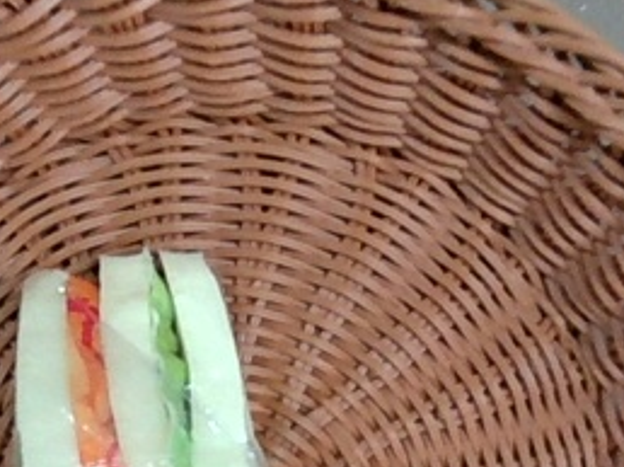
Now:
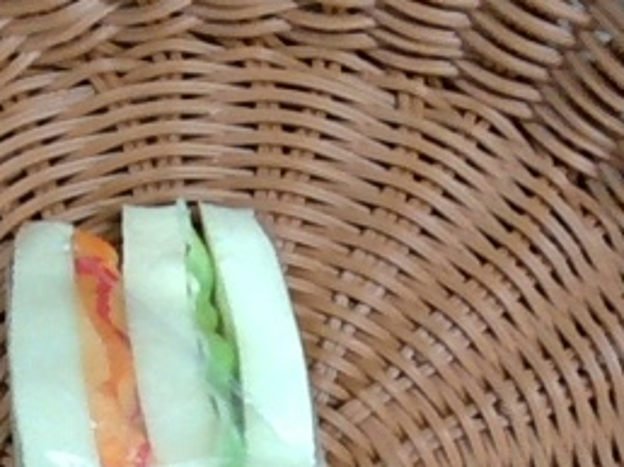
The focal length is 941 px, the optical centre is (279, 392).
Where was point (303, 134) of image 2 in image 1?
[278, 195]
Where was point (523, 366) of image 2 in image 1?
[455, 380]
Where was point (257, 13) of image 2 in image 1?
[241, 99]
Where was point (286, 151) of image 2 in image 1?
[265, 209]
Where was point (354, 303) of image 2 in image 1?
[319, 330]
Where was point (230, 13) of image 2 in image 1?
[220, 99]
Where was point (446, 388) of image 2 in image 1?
[393, 398]
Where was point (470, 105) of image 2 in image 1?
[413, 170]
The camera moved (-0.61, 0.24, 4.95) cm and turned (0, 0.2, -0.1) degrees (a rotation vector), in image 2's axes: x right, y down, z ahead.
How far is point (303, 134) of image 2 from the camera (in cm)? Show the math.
In image 1: (278, 195)
Lens distortion: small
Without the rotation = (278, 195) rotated by (0, -0.2, 0.1) degrees = (275, 195)
Disparity in y = 195 - 134 = 61 px
Pixels from centre = 195 - 392 = -197 px
Depth = (focal length * move down - pixels from centre * move ahead) / disparity = (941 * 0.24 - (-197) * 4.95) / 61 = (225.84 - (-975.15)) / 61 = 1200.99 / 61 = 19.7 cm
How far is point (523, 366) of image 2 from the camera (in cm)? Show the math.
In image 1: (455, 380)
Lens distortion: small
Without the rotation = (455, 380) rotated by (0, -0.2, 0.1) degrees = (452, 380)
Disparity in x = 452 - 523 = -71 px
Pixels from centre = 452 - 279 = 173 px
Depth = (focal length * move right - pixels from centre * move ahead) / disparity = (941 * (-0.61) - 173 * 4.95) / (-71) = (-574.01 - 856.35) / (-71) = -1430.36 / (-71) = 20.1 cm
